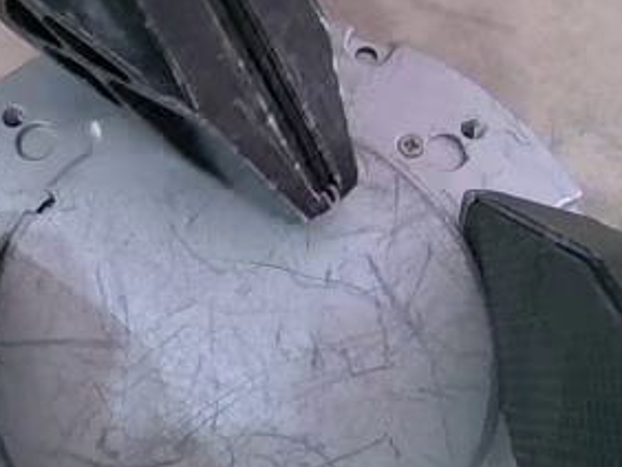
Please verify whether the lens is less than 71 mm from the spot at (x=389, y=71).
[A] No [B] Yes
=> A
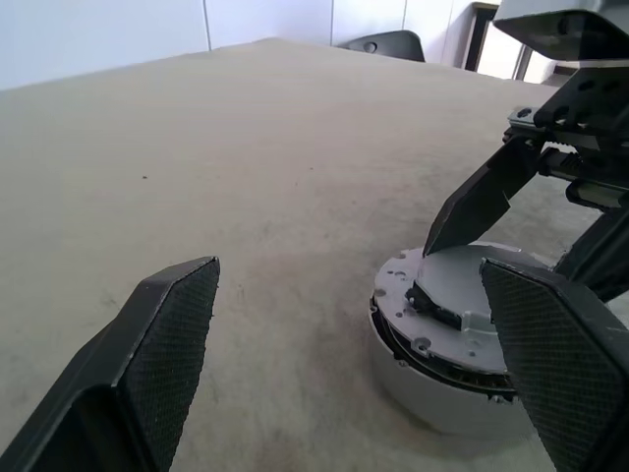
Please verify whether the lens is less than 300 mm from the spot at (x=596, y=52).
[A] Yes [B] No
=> A
